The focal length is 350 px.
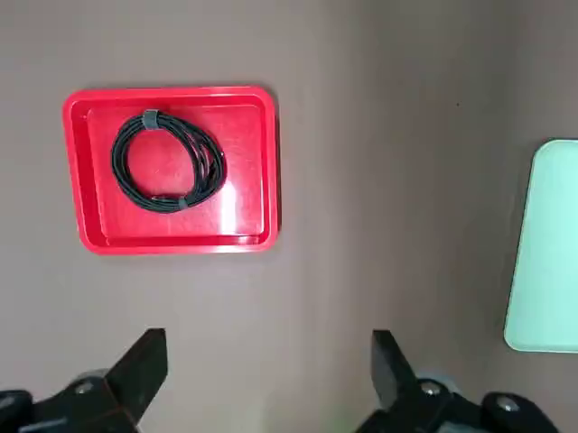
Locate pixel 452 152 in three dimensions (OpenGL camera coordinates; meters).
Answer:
(0.268, 0.115, -0.576)

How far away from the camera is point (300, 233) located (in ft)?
1.975

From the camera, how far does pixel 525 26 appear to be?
1.770 feet

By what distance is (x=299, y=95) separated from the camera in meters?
0.559

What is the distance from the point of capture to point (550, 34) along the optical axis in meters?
0.542

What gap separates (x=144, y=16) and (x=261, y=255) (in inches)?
16.56

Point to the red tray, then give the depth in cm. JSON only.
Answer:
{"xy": [252, 171], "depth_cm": 57.9}

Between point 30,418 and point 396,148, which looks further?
point 396,148

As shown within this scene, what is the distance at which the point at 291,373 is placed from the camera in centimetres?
65.3

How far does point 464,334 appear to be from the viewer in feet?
2.092

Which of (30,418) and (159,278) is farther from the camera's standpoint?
(159,278)

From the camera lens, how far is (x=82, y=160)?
547 mm

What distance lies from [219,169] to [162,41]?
219 millimetres

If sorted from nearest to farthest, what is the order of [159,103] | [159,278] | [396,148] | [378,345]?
[378,345]
[159,103]
[396,148]
[159,278]

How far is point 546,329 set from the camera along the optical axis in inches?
25.02

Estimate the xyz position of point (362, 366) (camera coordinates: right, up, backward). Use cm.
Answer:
(13.4, -27.1, -65.0)

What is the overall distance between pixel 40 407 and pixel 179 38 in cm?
56.7

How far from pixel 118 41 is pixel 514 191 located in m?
0.690
